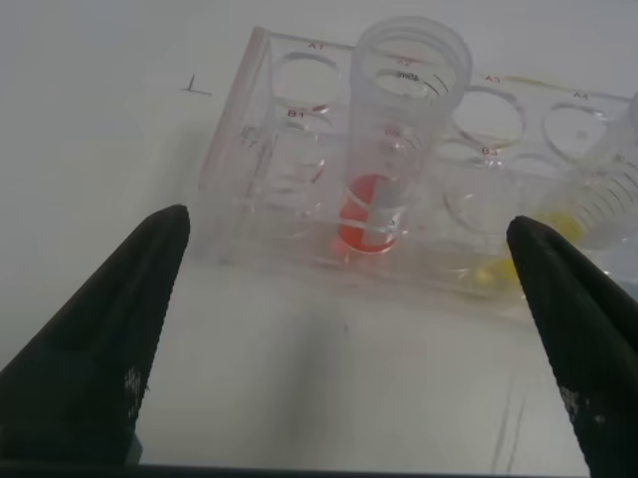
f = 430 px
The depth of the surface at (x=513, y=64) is 278 millimetres.
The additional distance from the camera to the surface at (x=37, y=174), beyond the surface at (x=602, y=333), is 143 millimetres.
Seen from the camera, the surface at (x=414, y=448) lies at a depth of 178 millimetres.
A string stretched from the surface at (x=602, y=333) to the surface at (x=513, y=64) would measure 246 millimetres.
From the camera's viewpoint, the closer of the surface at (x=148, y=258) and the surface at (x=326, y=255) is the surface at (x=148, y=258).
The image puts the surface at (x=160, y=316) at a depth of 99 millimetres.
